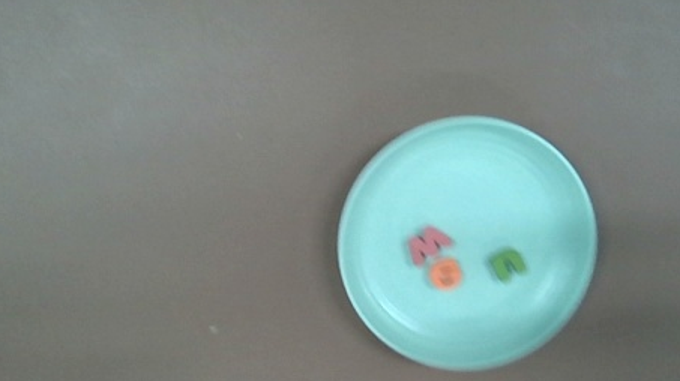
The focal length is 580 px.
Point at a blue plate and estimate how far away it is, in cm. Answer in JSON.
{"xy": [467, 224], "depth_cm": 46.5}
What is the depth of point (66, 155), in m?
0.461
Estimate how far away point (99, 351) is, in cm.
50.2
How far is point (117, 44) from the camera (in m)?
0.440
